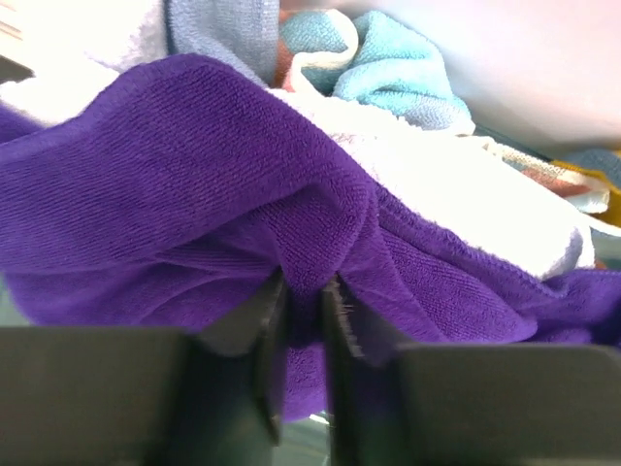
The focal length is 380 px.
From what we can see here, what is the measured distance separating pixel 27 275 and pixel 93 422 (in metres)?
0.132

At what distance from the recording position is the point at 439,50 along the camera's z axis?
6.05 inches

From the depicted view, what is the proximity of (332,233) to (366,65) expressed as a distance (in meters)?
0.076

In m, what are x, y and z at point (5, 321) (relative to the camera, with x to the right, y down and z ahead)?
(-0.205, 0.060, 0.251)

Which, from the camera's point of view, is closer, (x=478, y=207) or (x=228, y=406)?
(x=228, y=406)

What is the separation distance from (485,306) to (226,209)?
0.105 metres

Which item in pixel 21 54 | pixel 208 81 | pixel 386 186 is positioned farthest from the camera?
pixel 21 54

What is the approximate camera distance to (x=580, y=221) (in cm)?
16.7

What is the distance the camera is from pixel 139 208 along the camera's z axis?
0.115 m

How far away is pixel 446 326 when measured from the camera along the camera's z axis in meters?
0.143

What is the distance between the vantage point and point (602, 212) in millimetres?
174

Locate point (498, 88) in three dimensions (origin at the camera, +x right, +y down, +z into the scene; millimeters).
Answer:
(81, -63, 165)

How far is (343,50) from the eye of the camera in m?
0.152

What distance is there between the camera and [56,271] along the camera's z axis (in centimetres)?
12.5

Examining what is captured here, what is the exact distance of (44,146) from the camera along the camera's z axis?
0.364 ft

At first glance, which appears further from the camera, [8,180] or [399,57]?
[399,57]

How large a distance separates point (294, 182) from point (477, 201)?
0.254ft

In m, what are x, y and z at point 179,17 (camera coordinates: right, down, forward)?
(-0.049, -0.080, 0.140)

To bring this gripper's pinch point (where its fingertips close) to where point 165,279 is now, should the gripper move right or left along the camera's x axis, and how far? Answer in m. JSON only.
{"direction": "left", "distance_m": 0.050}

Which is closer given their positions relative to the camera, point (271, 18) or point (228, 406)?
point (228, 406)

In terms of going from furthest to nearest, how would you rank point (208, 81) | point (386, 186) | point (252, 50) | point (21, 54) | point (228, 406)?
point (21, 54) > point (252, 50) > point (386, 186) > point (208, 81) > point (228, 406)

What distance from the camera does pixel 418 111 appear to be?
154mm

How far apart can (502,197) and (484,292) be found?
3.8cm

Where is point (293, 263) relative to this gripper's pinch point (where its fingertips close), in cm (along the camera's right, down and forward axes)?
(-0.3, -0.9, -3.5)

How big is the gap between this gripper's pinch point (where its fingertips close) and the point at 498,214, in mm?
81

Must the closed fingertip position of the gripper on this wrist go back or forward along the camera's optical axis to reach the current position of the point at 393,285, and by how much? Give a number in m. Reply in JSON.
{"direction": "back", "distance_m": 0.022}

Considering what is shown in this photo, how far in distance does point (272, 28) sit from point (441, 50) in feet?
0.229
